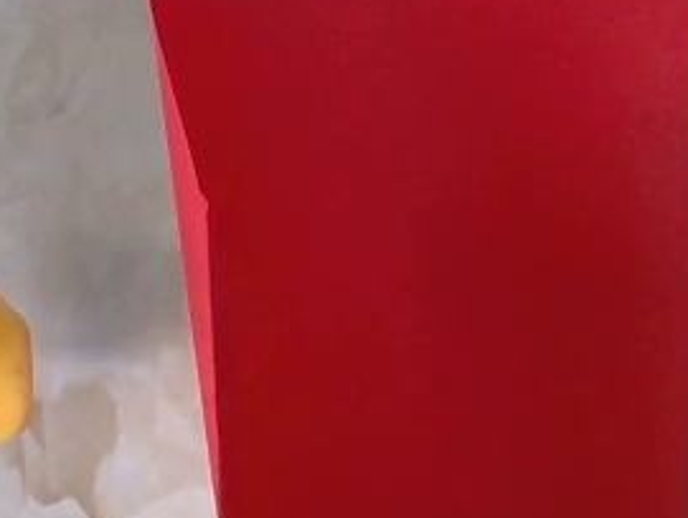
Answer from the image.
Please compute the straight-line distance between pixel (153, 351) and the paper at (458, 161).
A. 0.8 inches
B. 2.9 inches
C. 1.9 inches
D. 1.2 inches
B
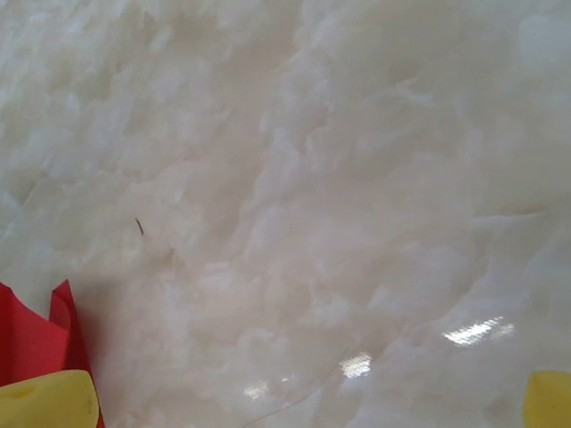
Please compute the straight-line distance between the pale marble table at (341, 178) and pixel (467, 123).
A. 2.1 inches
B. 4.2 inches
A
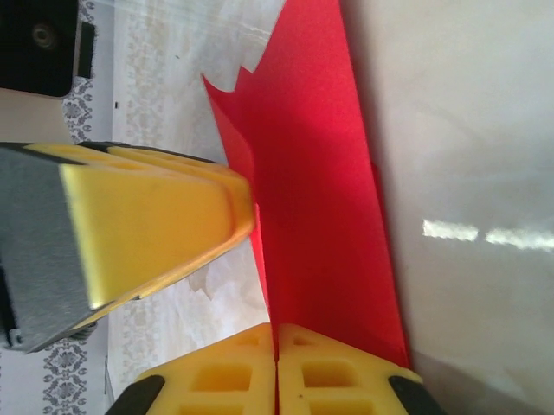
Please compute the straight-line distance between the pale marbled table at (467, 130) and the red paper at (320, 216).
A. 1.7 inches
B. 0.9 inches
A
